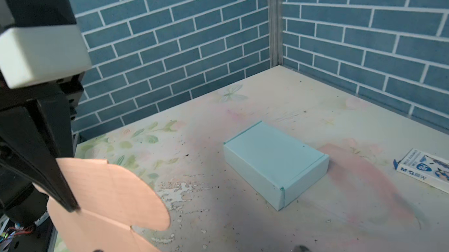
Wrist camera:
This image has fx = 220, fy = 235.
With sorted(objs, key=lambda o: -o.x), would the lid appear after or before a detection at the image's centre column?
after

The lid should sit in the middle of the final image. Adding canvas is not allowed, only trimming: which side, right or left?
right

